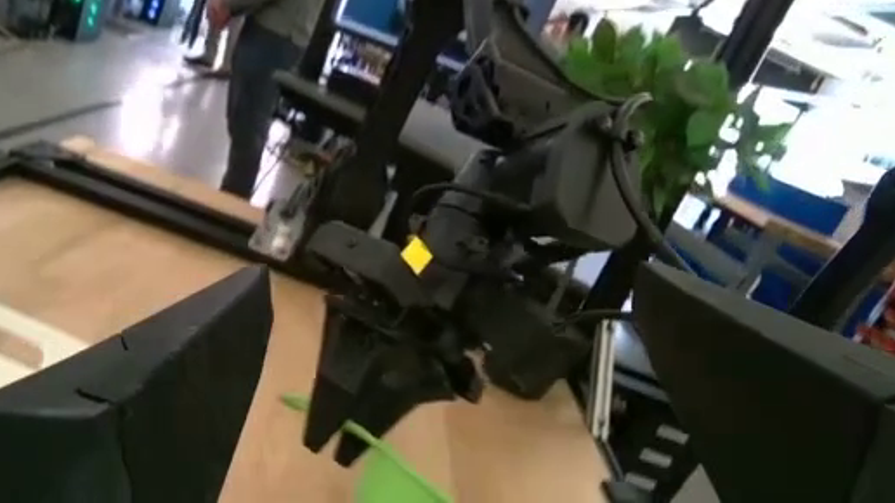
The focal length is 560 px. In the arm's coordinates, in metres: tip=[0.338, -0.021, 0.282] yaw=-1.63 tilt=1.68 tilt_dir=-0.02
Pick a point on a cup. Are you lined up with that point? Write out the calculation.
Cup: pixel (391, 467)
Where the gripper would land if lowered straight down: below the picture
Offset right in the picture ≈ 0.084 m
Offset up in the picture ≈ 0.301 m
Picture right, in the arm's axes = (cos(yaw), sin(yaw)) = (cos(-1.63), sin(-1.63)) = (-0.059, -0.998)
Picture up, in the arm's axes = (-sin(yaw), cos(yaw)) = (0.998, -0.059)
Move = offset right × picture right + offset up × picture up = 0.084 × (-0.059, -0.998) + 0.301 × (0.998, -0.059) = (0.295, -0.102) m
Goal = tip + move = (0.338, -0.021) + (0.295, -0.102) = (0.633, -0.123) m
Distance to move = √(0.295² + (-0.102)²) = 0.312 m
Lined up (within 0.02 m)? 0.312 ≥ 0.02, so no
